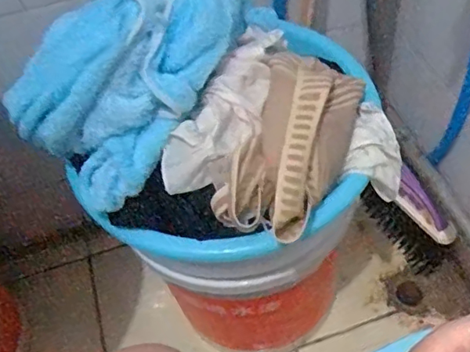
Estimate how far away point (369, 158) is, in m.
0.55
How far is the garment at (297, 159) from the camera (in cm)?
51.8
